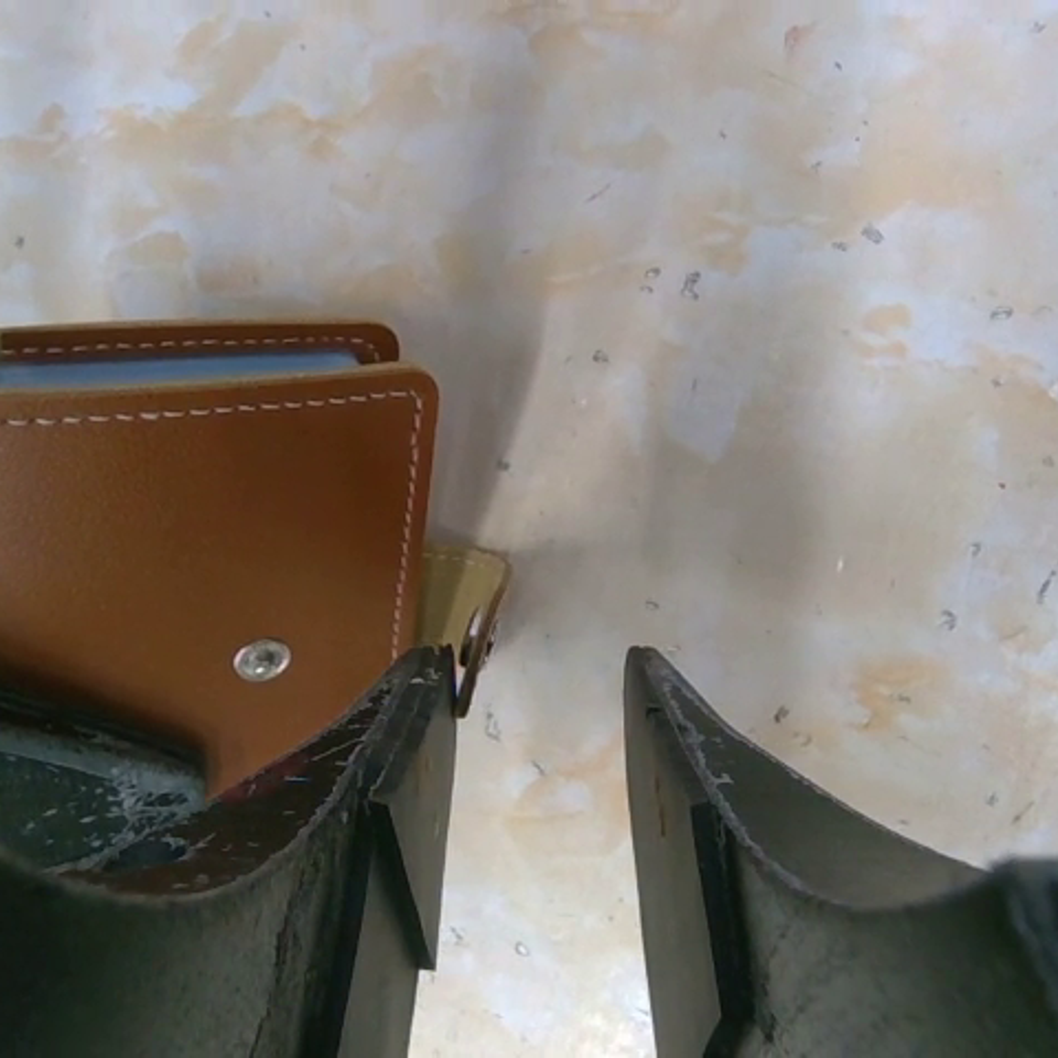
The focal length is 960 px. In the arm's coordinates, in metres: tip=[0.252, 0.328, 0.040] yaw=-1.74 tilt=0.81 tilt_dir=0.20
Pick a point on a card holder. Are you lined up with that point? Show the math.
Card holder: at (139, 486)
Going straight down, the gripper lands at: (582, 633)
Gap right in the picture ≈ -0.042 m
Gap up in the picture ≈ 0.029 m
Picture right, in the arm's axes = (cos(yaw), sin(yaw)) = (cos(-1.74), sin(-1.74)) = (-0.168, -0.986)
Picture up, in the arm's axes = (-sin(yaw), cos(yaw)) = (0.986, -0.168)
Move = gap right × picture right + gap up × picture up = -0.042 × (-0.168, -0.986) + 0.029 × (0.986, -0.168) = (0.036, 0.037) m
Target = tip + move = (0.252, 0.328) + (0.036, 0.037) = (0.288, 0.365) m
Length of the move = √(0.036² + 0.037²) = 0.052 m
Lined up (within 0.02 m)? 0.052 ≥ 0.02, so no
